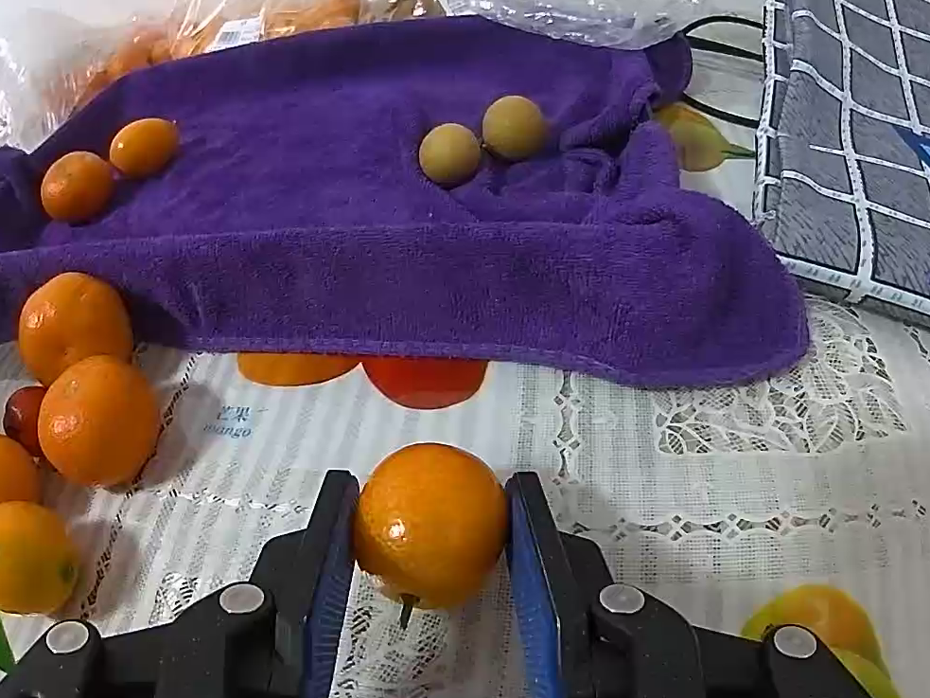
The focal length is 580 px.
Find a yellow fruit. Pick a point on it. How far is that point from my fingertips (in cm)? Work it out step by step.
Where the fingertips would meet: pixel (437, 501), depth: about 12.9 cm
Yellow fruit: pixel (432, 513), depth: about 10.3 cm
Ahead = object depth - fingertip depth = 10.3 - 12.9 = -2.6 cm
Right of the fingertips: about -0.1 cm
Down from the fingertips: about -0.5 cm
Distance = sqrt(ahead^2 + right^2 + down^2) = sqrt((-2.6)^2 + (-0.1)^2 + (-0.5)^2) = 2.6 cm
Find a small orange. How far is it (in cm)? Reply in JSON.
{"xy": [96, 428], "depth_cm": 14.3}
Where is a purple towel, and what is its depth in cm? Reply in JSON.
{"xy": [333, 192], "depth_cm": 23.7}
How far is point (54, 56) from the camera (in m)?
0.365
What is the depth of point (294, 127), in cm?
29.1
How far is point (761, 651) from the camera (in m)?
0.067
